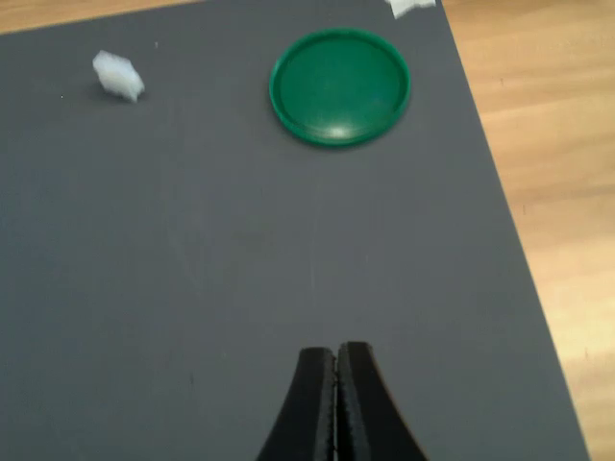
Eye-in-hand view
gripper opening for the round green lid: 8.8 centimeters
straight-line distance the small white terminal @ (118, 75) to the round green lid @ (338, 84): 13.8 centimeters
